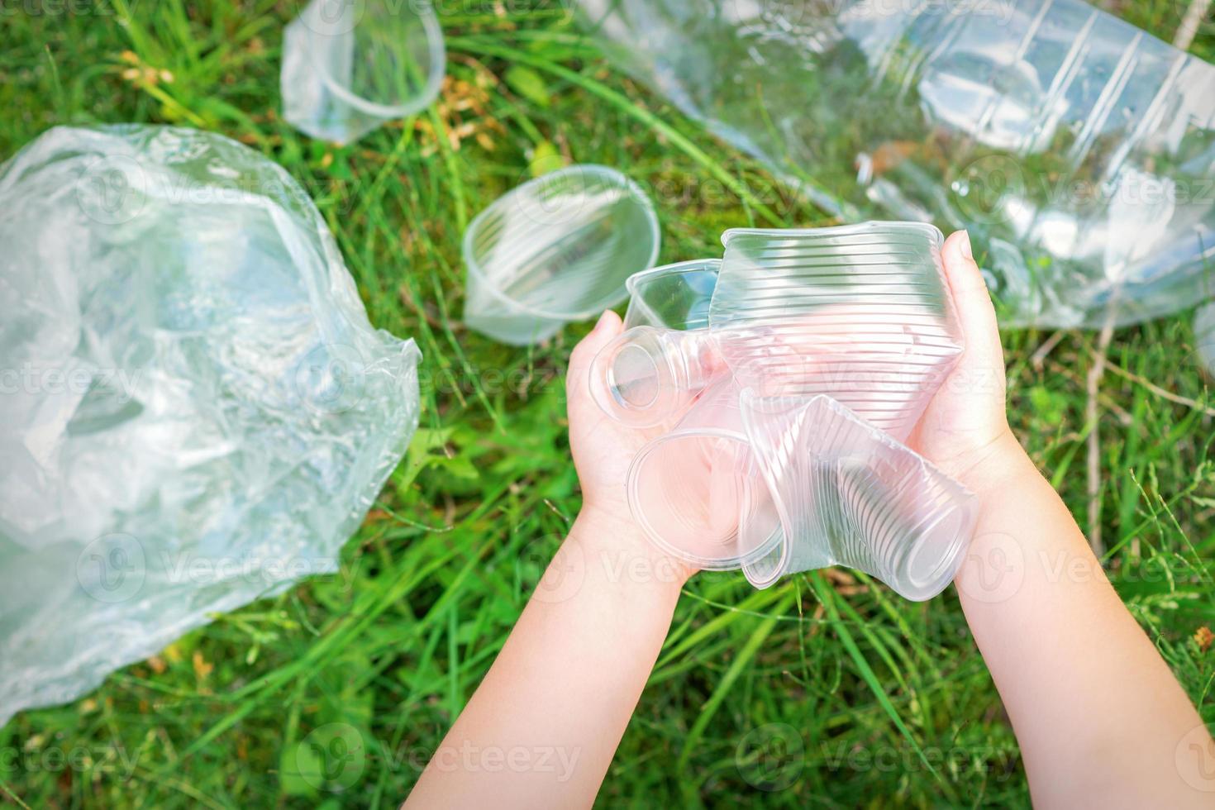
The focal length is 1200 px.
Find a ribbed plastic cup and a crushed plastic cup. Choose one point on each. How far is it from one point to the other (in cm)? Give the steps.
Ribbed plastic cup: at (839, 317), depth ≈ 38.8 cm
Crushed plastic cup: at (848, 499), depth ≈ 38.1 cm
Difference across the image ≈ 5.8 cm
Depth difference = 38.8 - 38.1 = 0.7 cm
Distance = sqrt(difference across the image^2 + depth difference^2) = sqrt(5.8^2 + 0.7^2) = 5.8 cm
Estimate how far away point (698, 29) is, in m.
0.574
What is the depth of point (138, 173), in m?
0.485
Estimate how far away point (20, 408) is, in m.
0.470
